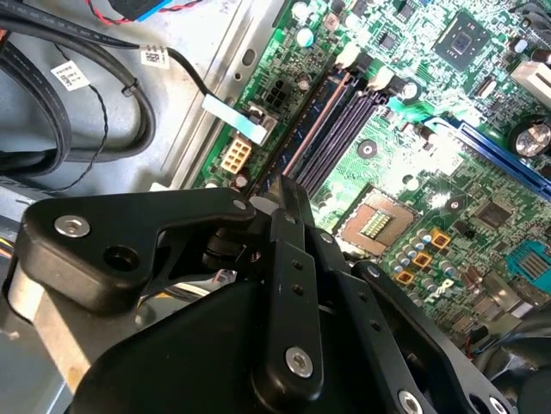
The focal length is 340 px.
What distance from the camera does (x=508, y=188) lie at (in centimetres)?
22.2

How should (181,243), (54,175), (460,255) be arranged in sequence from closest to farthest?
(181,243) → (54,175) → (460,255)

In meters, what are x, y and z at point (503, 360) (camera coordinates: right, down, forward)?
(0.144, 0.098, 0.213)

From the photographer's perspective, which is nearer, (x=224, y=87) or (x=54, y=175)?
(x=224, y=87)

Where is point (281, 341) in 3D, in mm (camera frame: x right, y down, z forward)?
(1, 26, 65)

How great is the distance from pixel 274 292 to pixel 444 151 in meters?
0.175

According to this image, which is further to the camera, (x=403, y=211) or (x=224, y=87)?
(x=403, y=211)

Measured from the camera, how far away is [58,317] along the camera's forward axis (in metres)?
0.063

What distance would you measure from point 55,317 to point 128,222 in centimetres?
2.4

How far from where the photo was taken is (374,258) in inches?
9.52

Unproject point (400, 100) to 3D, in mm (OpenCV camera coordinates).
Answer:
(71, -60, 192)

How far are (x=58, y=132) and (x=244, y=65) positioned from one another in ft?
0.338

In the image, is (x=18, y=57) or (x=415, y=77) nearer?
(x=18, y=57)

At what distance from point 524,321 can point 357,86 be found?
0.179m

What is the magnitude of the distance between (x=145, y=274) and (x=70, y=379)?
0.86 inches

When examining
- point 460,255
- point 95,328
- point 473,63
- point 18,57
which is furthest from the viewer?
point 460,255

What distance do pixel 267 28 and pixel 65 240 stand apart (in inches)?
6.20

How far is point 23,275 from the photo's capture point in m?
0.067

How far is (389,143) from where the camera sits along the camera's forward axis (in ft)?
0.668

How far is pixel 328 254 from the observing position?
114mm

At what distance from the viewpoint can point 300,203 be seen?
0.472 ft

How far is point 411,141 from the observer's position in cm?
20.4

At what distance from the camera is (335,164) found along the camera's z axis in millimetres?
203
